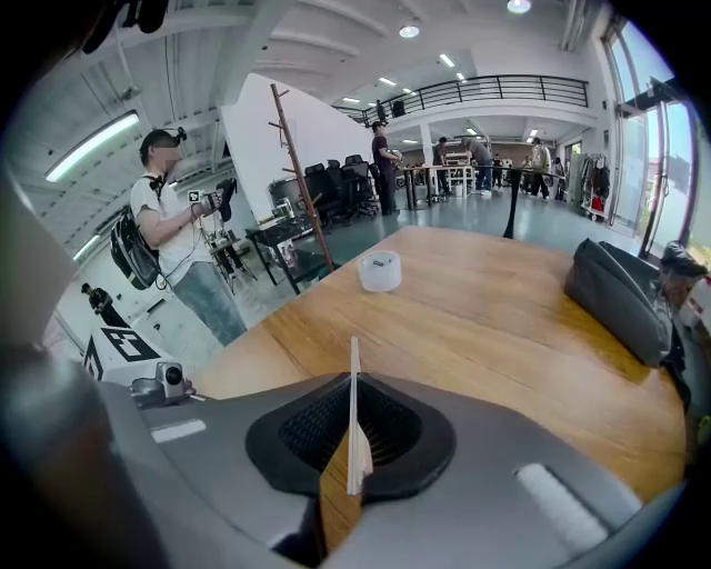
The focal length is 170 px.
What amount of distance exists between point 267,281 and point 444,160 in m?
4.64

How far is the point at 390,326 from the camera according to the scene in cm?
31.1

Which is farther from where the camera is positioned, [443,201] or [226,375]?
[443,201]

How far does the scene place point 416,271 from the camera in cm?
43.5

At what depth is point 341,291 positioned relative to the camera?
0.43 meters

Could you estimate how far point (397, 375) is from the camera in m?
0.23

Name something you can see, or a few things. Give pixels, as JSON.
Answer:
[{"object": "card", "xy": [352, 417]}]

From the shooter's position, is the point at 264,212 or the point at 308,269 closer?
the point at 308,269

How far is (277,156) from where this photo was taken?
1.97 meters

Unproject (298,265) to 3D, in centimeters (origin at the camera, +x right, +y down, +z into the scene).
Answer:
(-58.6, -24.3, 165.8)

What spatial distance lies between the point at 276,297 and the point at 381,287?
1907 mm

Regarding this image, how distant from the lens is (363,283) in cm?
42.3

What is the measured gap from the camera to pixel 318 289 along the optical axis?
467 mm

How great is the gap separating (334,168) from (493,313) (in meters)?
3.08

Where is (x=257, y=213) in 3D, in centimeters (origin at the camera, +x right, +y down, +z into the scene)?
(-139.8, -106.6, 207.4)

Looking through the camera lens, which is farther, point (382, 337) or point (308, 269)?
point (308, 269)

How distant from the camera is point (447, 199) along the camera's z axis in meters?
3.23

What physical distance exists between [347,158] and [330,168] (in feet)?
1.53
